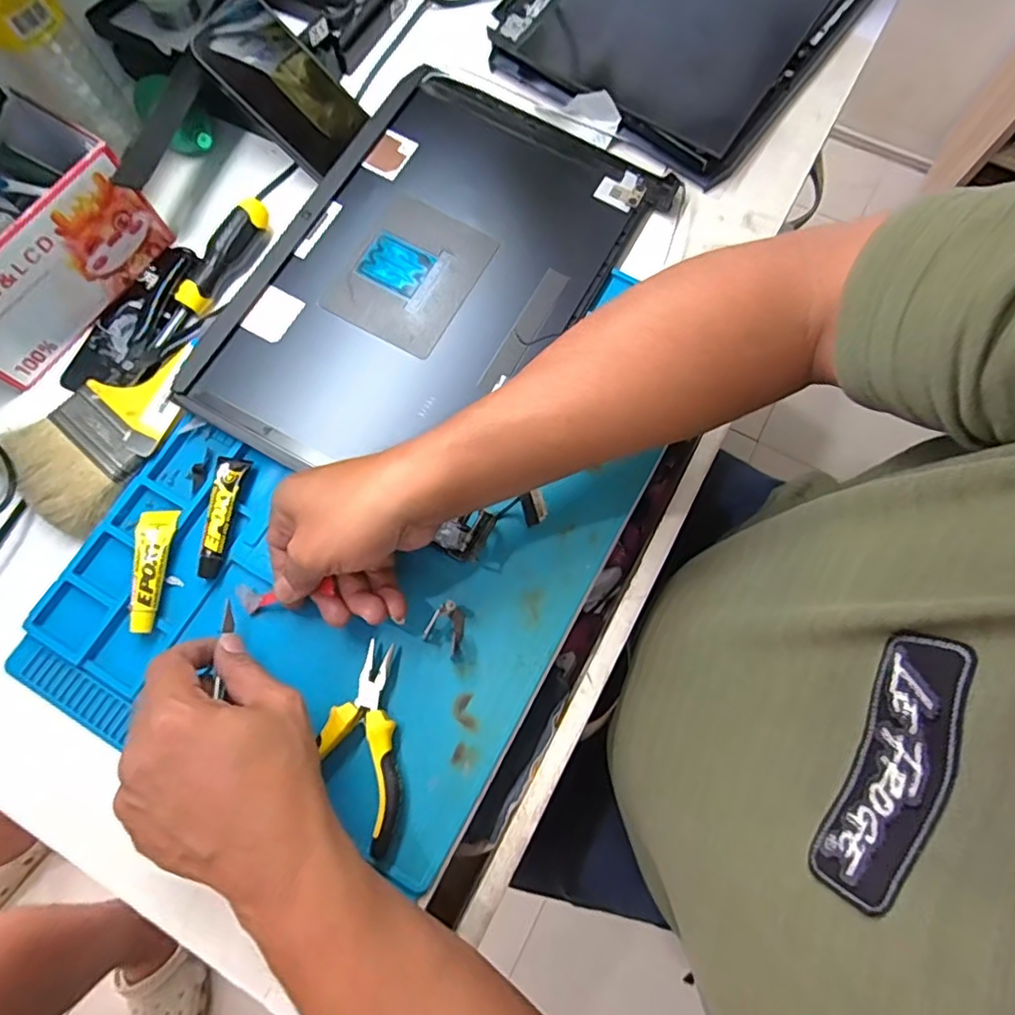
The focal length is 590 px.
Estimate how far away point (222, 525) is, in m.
0.41
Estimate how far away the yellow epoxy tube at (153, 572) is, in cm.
40.0
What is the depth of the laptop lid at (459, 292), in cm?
46.3
